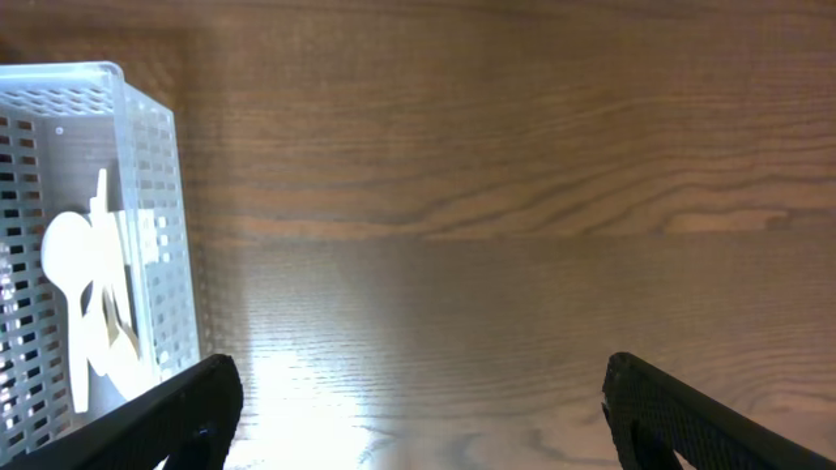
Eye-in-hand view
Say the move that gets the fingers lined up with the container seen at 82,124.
Left 272 mm, up 10 mm.
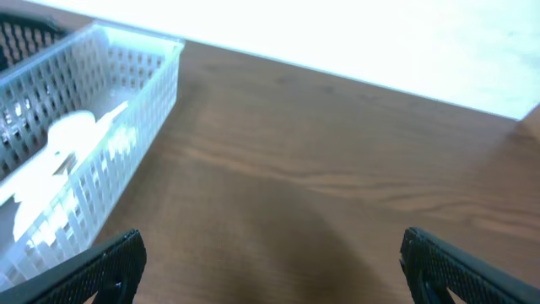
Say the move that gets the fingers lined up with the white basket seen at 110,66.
Left 225 mm, up 20 mm.
